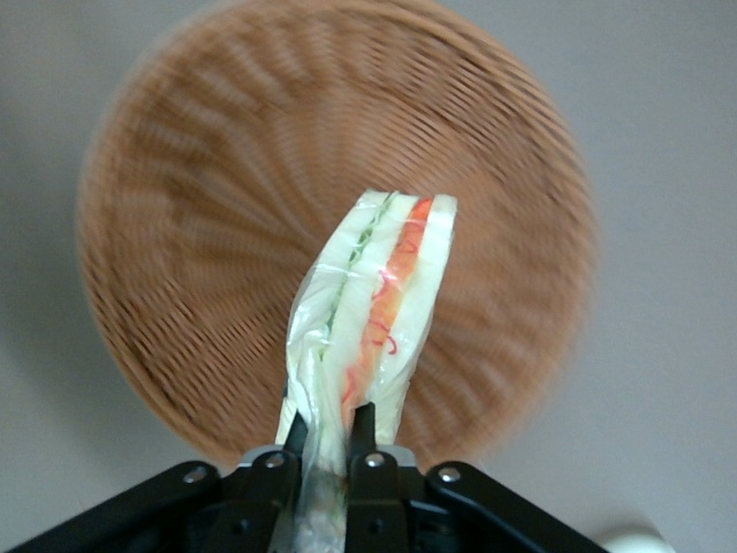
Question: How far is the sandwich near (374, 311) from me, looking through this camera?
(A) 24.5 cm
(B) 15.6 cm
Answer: (B)

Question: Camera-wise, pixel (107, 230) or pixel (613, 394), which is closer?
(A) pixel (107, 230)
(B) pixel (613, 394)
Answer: (A)

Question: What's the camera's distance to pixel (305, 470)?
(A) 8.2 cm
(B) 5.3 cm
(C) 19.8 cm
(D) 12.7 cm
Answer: (D)

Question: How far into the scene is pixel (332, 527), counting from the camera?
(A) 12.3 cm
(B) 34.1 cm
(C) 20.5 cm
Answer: (A)

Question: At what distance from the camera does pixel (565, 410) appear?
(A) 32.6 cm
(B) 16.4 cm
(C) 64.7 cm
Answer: (A)

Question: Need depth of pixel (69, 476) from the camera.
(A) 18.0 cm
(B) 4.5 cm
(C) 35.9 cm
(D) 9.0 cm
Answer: (C)

